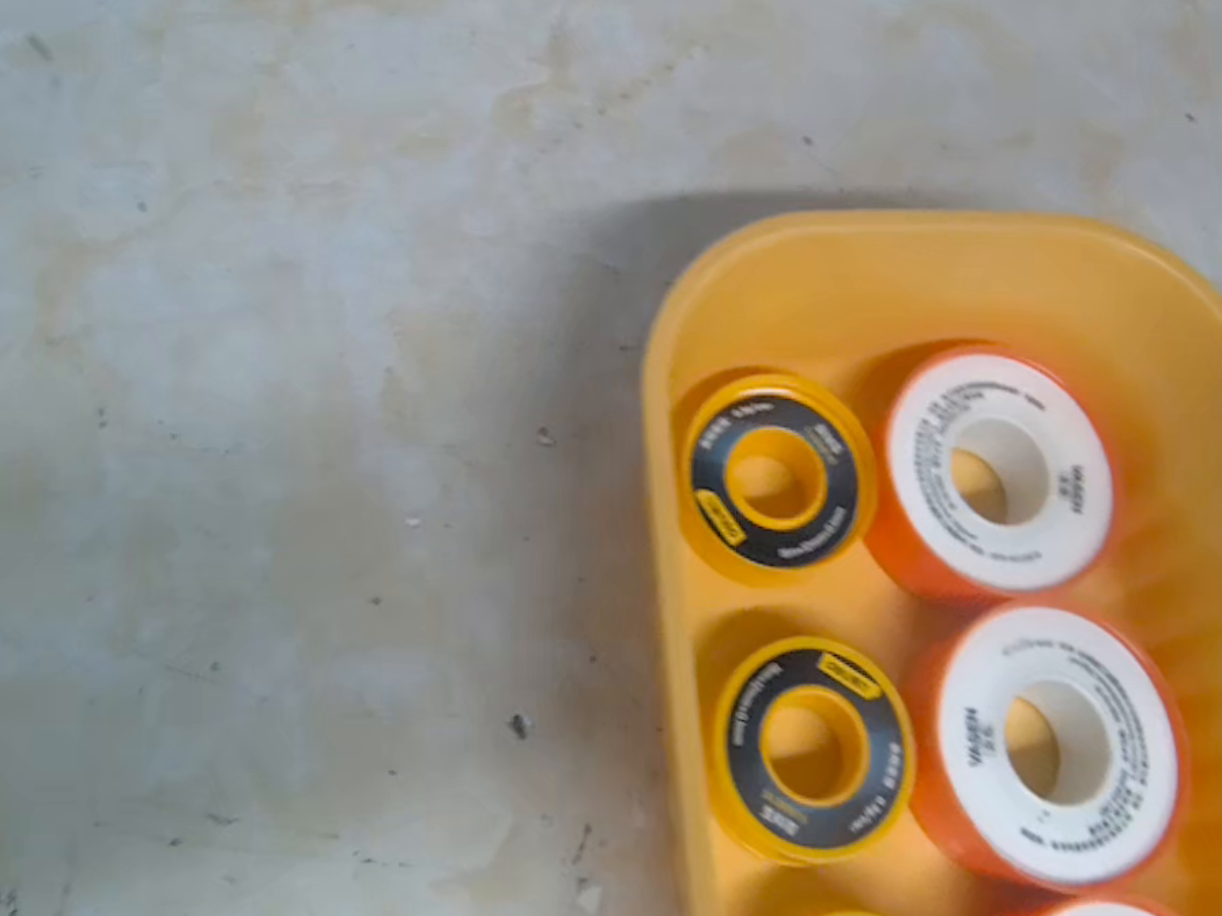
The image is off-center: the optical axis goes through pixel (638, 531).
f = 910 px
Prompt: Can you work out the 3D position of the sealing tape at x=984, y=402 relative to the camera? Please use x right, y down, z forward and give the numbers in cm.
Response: (10.7, -3.8, 25.9)

